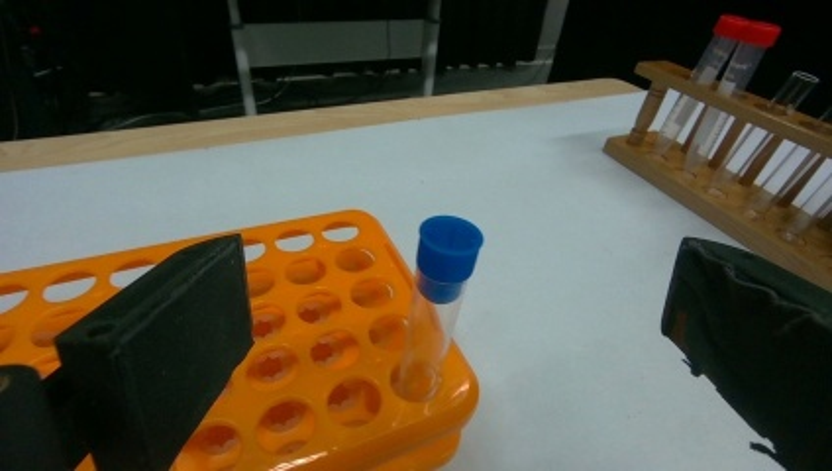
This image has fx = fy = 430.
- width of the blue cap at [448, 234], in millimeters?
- Approximately 15 millimeters.
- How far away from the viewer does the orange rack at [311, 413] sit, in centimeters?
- About 13.8 centimeters.
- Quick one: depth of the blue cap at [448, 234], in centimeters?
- Roughly 10.9 centimeters.
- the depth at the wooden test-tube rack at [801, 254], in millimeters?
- The depth is 286 millimeters.
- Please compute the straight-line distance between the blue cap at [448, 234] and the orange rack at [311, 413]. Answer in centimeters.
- About 7.8 centimeters.
